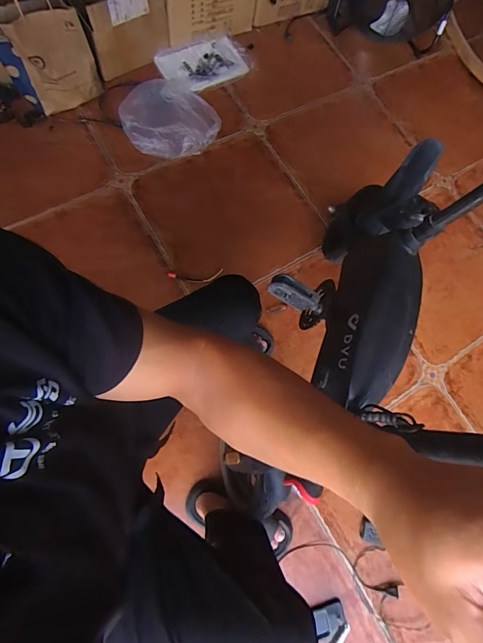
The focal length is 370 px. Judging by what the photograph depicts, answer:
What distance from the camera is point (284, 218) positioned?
112.4 centimetres

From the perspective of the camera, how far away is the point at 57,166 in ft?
3.562

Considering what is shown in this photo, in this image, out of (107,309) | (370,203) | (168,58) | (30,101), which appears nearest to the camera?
(107,309)

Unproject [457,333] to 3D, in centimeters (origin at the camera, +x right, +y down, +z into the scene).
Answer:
(65.1, 3.2, 109.9)

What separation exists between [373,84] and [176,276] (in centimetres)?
108.9

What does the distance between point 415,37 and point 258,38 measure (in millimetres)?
614

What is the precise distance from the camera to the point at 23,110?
3.534ft

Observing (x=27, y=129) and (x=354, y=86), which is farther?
(x=354, y=86)

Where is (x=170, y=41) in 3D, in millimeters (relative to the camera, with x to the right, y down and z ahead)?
(-238, -942, 1160)

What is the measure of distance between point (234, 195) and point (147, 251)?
319 millimetres

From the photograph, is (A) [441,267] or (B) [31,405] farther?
(A) [441,267]

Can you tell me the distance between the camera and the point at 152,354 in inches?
11.76

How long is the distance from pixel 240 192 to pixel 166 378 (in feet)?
3.029

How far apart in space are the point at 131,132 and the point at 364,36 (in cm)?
105.3

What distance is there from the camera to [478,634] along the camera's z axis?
170 millimetres

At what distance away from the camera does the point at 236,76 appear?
126.2cm

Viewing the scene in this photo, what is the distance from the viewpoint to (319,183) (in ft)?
4.075

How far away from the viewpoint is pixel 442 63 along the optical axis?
1294mm

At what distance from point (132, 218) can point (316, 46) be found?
1015mm

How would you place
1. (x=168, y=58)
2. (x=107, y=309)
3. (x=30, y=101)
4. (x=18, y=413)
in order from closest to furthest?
1. (x=18, y=413)
2. (x=107, y=309)
3. (x=30, y=101)
4. (x=168, y=58)

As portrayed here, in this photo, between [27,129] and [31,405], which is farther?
[27,129]

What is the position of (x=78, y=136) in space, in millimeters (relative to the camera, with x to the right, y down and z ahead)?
(-497, -570, 1094)

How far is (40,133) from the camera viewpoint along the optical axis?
3.520 ft
